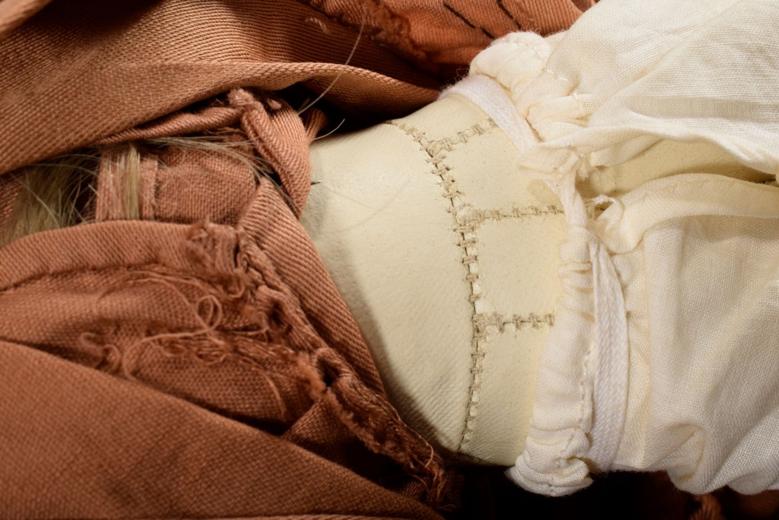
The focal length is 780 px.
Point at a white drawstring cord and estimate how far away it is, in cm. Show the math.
Position in the image: (600, 274)
Endpoints: (491, 78), (615, 455)
Size in pixels = √((615 − 491)² + (455 − 78)²) = 397 px
Actual size ≈ 4.3 cm
Depth = focal length × actual size ÷ size in pixels = 780 × 4.3 ÷ 397 = 8.4 cm
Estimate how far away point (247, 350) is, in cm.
7.5
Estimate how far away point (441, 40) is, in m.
0.105
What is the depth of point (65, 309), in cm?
7.2
